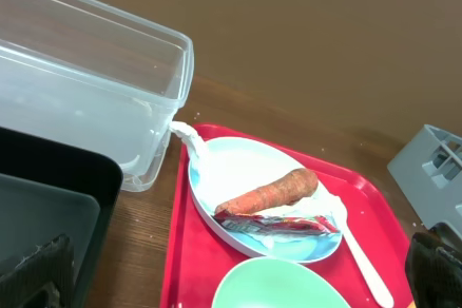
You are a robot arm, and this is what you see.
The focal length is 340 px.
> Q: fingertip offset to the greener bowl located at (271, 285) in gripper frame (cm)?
right 2.3 cm, down 15.6 cm, forward 11.6 cm
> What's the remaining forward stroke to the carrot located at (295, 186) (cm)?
24.0 cm
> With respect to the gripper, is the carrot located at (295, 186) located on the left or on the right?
right
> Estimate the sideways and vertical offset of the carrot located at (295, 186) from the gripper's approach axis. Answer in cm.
right 5.8 cm, down 14.9 cm
